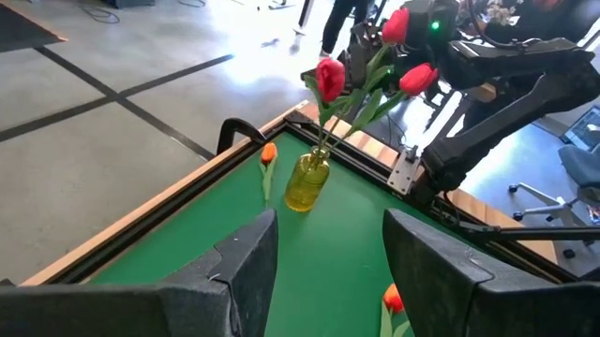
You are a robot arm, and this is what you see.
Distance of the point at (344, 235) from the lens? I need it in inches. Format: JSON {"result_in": 22.6}
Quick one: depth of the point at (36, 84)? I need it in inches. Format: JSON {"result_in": 71.1}
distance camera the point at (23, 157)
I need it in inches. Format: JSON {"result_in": 56.4}
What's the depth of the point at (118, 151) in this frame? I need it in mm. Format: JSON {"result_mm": 1635}
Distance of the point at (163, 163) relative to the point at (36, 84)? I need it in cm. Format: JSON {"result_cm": 97.2}
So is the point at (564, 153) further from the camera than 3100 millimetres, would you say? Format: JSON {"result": false}
